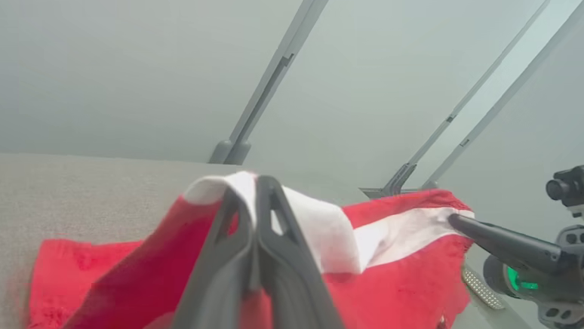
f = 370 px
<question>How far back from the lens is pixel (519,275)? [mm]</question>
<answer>Approx. 311 mm</answer>
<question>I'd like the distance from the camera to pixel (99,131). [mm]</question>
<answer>Approx. 664 mm</answer>
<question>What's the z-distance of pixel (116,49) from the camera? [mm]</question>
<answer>Approx. 573 mm</answer>
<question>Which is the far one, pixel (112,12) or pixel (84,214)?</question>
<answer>Pixel (112,12)</answer>
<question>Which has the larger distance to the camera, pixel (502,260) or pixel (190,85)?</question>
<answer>Pixel (190,85)</answer>
